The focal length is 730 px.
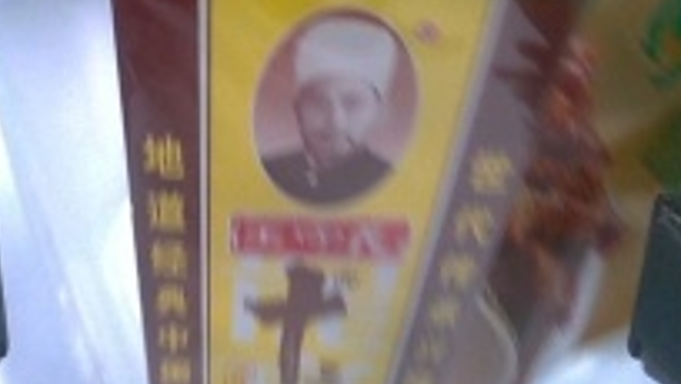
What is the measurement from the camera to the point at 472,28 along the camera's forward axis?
0.314 ft

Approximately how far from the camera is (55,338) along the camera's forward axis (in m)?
0.207

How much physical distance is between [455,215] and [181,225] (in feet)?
0.140

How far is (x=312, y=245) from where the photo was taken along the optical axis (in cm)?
11.7

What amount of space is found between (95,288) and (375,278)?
12.7 cm

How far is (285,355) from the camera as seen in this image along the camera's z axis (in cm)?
13.3

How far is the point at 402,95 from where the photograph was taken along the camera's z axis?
10.1cm

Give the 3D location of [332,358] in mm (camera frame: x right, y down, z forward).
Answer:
(-2, 31, 135)

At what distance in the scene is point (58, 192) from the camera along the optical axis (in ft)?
0.680

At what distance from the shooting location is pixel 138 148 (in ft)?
0.334

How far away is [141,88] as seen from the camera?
0.313 feet

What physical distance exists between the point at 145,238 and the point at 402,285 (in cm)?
4.4

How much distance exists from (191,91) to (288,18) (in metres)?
0.017

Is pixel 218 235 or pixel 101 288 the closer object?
pixel 218 235

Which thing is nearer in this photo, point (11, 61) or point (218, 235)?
point (218, 235)

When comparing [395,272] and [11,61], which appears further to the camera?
[11,61]

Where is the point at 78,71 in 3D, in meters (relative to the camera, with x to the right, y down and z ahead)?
(-0.074, -0.034, 0.197)
